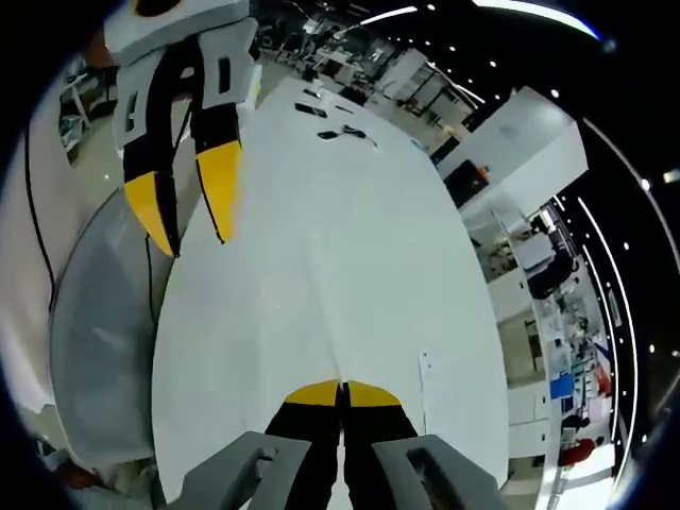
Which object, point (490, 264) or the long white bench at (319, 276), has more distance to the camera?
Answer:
Point (490, 264)
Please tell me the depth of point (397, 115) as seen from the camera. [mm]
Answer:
4406 millimetres
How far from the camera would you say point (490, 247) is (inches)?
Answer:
107.0 inches
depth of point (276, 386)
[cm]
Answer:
33.4 centimetres
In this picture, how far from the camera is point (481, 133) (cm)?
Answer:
218.3 centimetres
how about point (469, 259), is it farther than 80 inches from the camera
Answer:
No
